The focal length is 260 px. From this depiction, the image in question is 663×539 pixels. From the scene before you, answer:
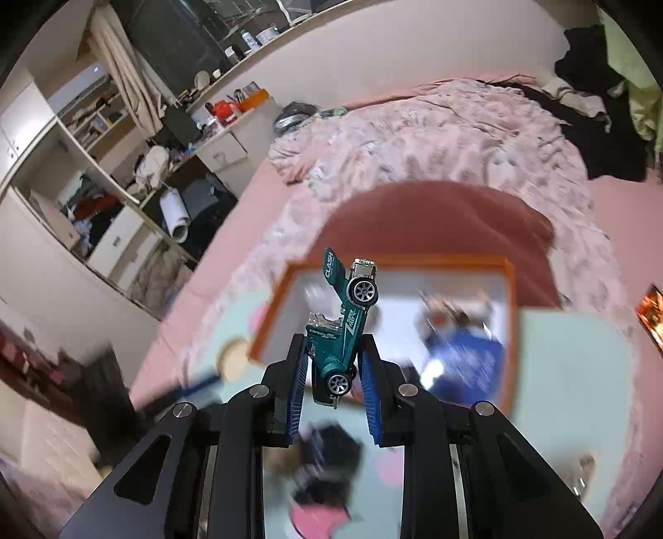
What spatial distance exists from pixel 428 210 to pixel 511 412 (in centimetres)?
25.4

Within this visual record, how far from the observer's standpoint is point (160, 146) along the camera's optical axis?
1.41 metres

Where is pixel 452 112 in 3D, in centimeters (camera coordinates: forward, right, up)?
(64.3, 40.7, 54.6)

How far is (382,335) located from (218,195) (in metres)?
1.61

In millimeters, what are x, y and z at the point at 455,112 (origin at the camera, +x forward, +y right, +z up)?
(639, 417, 550)

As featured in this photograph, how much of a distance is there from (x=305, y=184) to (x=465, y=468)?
0.78m

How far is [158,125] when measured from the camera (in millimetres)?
1271

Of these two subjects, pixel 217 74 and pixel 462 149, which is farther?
pixel 217 74

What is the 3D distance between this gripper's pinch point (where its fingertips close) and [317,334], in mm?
20

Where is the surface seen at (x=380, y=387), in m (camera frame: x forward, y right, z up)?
(0.082, 0.018, -0.038)

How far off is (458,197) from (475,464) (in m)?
0.32

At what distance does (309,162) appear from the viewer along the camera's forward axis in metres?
0.84

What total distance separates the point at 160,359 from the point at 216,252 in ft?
1.52

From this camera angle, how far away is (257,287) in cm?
44.5

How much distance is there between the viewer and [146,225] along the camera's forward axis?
4.791 ft

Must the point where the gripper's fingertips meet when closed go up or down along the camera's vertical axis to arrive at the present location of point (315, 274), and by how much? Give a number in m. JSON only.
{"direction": "up", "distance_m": 0.041}

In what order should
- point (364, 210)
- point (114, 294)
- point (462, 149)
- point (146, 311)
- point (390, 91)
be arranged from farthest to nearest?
point (146, 311) → point (114, 294) → point (390, 91) → point (462, 149) → point (364, 210)

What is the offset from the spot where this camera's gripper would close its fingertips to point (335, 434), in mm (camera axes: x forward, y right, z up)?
(104, 6, -128)

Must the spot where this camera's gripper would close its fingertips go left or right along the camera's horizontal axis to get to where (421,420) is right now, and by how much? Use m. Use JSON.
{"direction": "right", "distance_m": 0.025}

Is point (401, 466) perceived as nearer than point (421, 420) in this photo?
No

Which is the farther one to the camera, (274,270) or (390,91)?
(390,91)

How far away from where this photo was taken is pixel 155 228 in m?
1.51

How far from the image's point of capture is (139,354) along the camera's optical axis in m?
1.41

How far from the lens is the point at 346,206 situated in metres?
0.38

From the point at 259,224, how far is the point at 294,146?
39.9 cm

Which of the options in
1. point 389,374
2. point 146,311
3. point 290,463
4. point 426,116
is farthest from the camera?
point 146,311

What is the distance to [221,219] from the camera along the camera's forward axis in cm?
161.8
